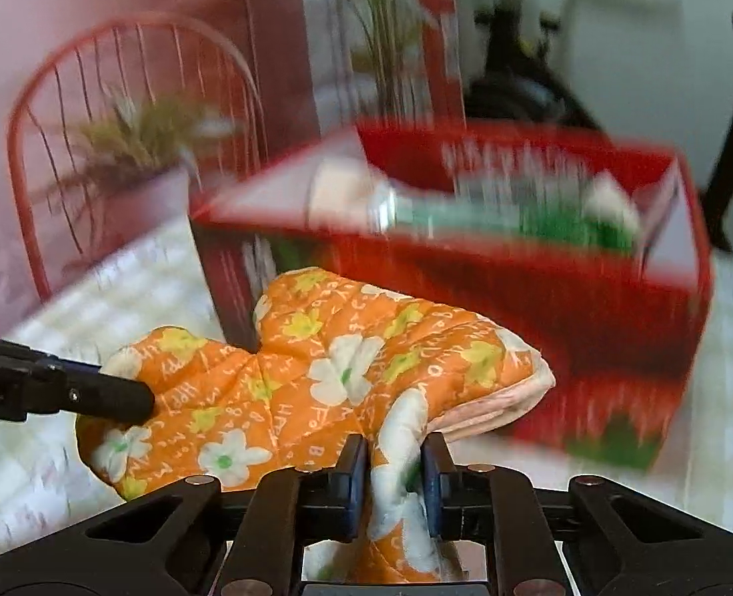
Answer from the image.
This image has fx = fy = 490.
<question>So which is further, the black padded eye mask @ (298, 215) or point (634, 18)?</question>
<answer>I don't see a black padded eye mask.</answer>
<question>what depth is the mitt @ (338, 370) at</question>
<answer>17.2 cm.</answer>
